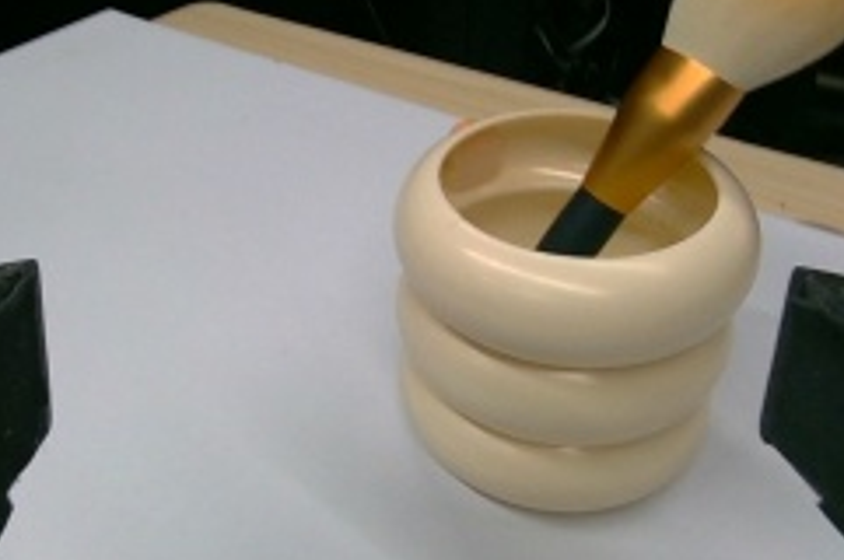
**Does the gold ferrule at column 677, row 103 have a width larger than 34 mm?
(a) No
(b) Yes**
a

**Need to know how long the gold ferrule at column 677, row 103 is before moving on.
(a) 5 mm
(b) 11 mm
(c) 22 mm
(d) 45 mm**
d

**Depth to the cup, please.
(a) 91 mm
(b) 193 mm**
b

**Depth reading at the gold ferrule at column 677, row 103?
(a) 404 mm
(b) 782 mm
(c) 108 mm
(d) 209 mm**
d

